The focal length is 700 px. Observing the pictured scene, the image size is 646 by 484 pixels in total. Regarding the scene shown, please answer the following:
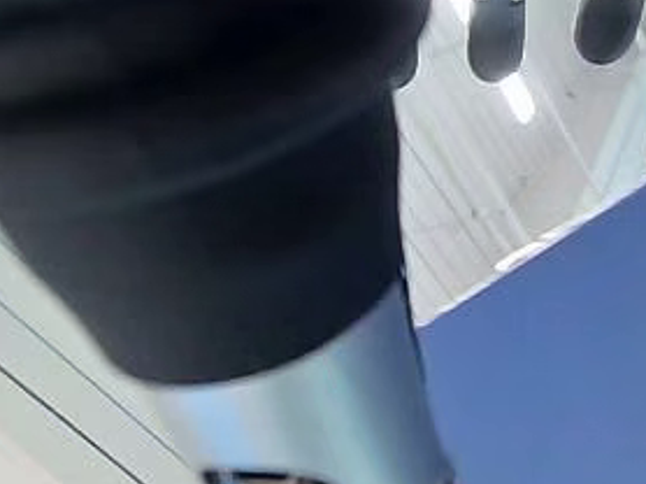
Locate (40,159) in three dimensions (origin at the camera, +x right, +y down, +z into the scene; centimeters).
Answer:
(-2.2, -0.7, 5.9)

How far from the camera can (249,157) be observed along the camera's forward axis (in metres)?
0.055

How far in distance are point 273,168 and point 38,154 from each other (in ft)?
0.060

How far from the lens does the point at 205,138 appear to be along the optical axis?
2.14 inches

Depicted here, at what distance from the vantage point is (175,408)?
0.242ft

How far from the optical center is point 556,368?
0.444 feet

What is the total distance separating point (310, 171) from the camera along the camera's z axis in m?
0.058

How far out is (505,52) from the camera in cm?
18.7

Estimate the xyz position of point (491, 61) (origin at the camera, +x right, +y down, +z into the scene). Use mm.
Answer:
(46, -50, 191)

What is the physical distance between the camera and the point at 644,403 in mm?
130

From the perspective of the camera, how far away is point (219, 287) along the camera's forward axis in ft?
0.215

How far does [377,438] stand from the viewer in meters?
0.072

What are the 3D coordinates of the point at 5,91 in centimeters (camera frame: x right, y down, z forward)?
(-2.4, -1.1, 5.7)
